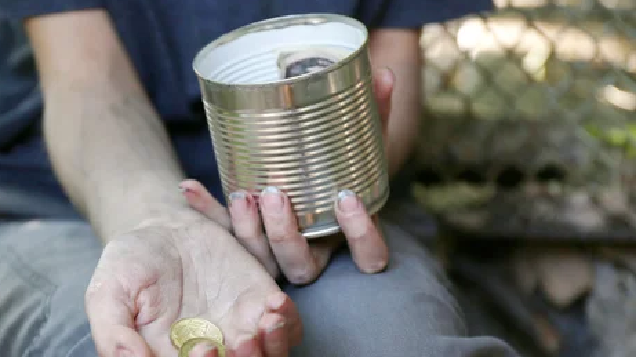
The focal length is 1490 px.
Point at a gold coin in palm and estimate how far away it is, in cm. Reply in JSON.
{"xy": [195, 331], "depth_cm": 70.6}
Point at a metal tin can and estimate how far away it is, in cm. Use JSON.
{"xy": [295, 113], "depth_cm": 69.5}
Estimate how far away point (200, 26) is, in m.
0.946
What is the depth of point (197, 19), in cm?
94.5
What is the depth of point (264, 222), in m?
0.738
